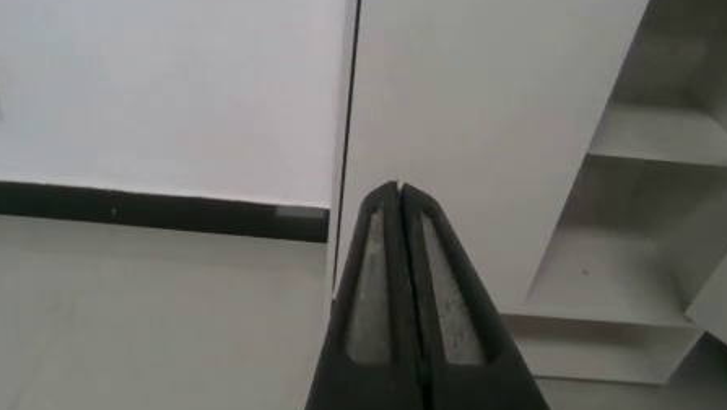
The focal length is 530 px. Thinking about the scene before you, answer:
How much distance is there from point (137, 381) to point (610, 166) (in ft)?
1.824

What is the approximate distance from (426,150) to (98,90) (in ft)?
1.271

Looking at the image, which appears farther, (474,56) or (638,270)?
(638,270)

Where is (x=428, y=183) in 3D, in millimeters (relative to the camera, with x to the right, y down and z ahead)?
(50, -17, 414)

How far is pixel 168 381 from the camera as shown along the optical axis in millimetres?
512

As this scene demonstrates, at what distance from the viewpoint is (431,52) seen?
354mm

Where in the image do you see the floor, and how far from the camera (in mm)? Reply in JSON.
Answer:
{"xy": [82, 348], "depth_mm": 527}

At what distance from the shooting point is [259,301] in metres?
0.600

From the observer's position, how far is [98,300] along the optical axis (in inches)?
22.66

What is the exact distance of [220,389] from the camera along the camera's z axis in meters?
0.513

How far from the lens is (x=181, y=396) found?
502 mm

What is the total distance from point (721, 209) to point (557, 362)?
226mm

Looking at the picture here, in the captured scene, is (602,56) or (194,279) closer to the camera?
(602,56)

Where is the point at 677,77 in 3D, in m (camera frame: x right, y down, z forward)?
(0.329, -0.134, 0.561)

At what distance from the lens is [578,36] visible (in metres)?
0.351

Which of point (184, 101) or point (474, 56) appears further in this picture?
point (184, 101)

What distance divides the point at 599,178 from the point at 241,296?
1.425 ft

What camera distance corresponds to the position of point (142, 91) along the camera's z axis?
0.575 meters
